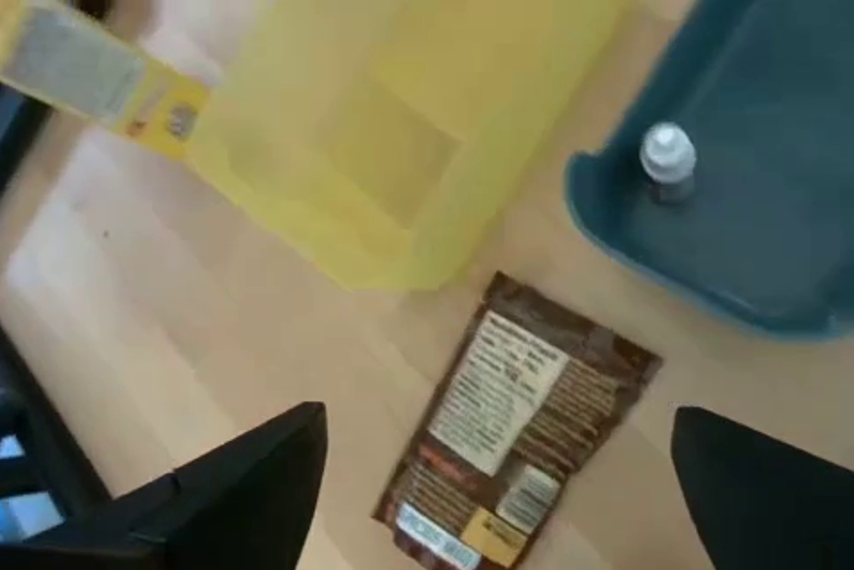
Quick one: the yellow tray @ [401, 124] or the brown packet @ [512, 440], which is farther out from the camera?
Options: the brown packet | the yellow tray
the yellow tray
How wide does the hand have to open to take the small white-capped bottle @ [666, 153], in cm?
1.8 centimetres
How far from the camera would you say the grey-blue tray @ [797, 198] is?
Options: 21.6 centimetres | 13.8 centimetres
21.6 centimetres
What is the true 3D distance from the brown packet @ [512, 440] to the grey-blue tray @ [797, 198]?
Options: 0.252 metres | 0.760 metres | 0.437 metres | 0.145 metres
0.145 metres
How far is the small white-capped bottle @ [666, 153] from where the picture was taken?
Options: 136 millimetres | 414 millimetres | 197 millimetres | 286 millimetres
197 millimetres
